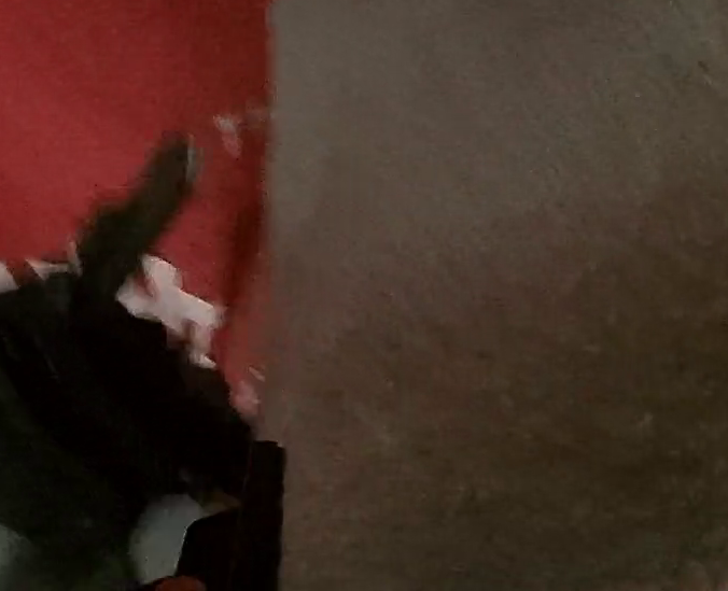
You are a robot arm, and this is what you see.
Question: Less than 3 inches between the lens and point (158,549)?
Answer: no

Question: how far away is point (38,514) from the camera in this shot
Give it in inches.
Answer: 5.9 inches

Question: From this vantage point, how far off is point (120,57) (inches)?
Answer: 11.6 inches

Question: Could you estimate how far point (27,138) is from the camera (inches)?
Answer: 13.7 inches

Question: In this picture, how far from the camera is point (151,19) (inches)?
Answer: 11.0 inches

Question: Is distance camera to point (51,64) smaller than 9 inches?
Answer: no

Question: Give me the range from the camera to point (167,45). Give it in inches.
Answer: 11.7 inches

Question: Find the distance between point (51,64) and point (27,138). Give it in inches.
Answer: 2.9 inches

